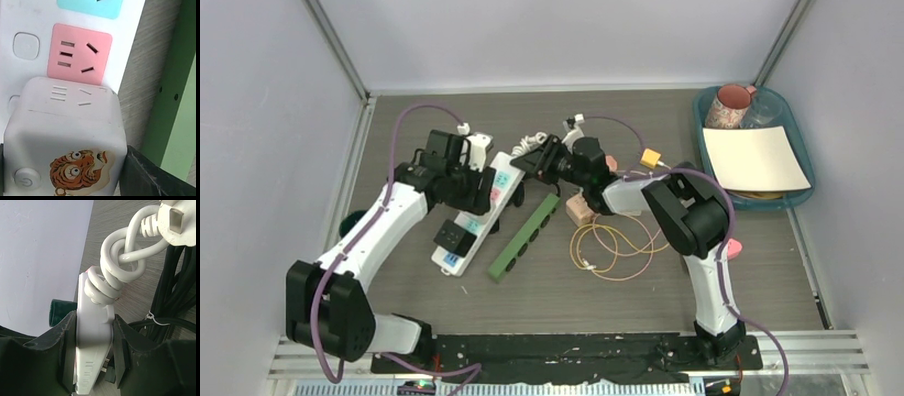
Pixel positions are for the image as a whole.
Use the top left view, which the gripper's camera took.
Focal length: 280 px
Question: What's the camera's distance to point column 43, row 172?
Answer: Approx. 12.7 centimeters

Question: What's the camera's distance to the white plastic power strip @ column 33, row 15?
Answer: Approx. 14.2 centimeters

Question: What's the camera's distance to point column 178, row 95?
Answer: Approx. 23.0 centimeters

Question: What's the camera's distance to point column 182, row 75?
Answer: Approx. 22.9 centimeters

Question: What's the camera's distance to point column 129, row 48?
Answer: Approx. 15.4 centimeters

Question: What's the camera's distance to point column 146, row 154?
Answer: Approx. 26.7 centimeters

